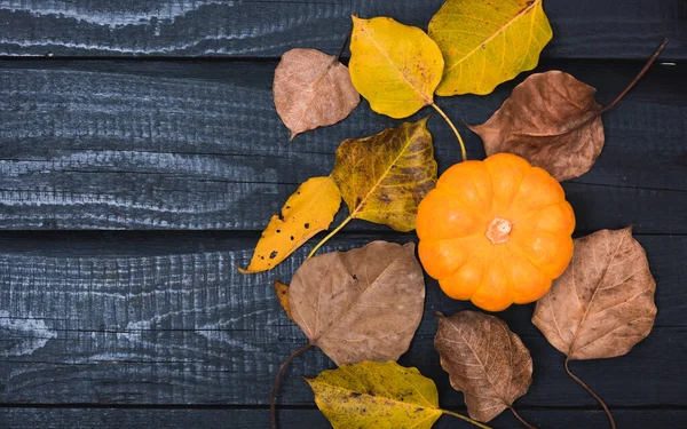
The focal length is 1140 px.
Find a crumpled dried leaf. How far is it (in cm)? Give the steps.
Pixel: (360, 301)
Endpoints: (292, 315), (424, 287)
Apparent span = sqrt((424 - 292)^2 + (315 - 287)^2) = 135 px
Real span: about 7.3 cm
Distance from the camera = focal length * real span / apparent span = 1140 * 7.3 / 135 = 61.6 cm
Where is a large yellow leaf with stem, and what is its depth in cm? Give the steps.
Pixel: (396, 68)
Endpoints: (354, 16), (466, 157)
Apparent span = sqrt((466 - 354)^2 + (157 - 16)^2) = 180 px
Real span: about 9.7 cm
Distance from the camera = focal length * real span / apparent span = 1140 * 9.7 / 180 = 61.4 cm
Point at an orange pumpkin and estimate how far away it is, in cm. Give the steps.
Pixel: (496, 231)
Endpoints: (419, 245), (574, 219)
Apparent span = sqrt((574 - 419)^2 + (245 - 219)^2) = 157 px
Real span: about 8.2 cm
Distance from the camera = focal length * real span / apparent span = 1140 * 8.2 / 157 = 59.5 cm
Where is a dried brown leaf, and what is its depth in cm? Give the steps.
Pixel: (600, 299)
Endpoints: (568, 358), (631, 229)
Apparent span = sqrt((631 - 568)^2 + (358 - 229)^2) = 144 px
Real span: about 7.9 cm
Distance from the camera = focal length * real span / apparent span = 1140 * 7.9 / 144 = 62.5 cm
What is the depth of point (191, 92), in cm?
63.3
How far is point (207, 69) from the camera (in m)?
0.635
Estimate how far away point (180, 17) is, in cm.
63.2
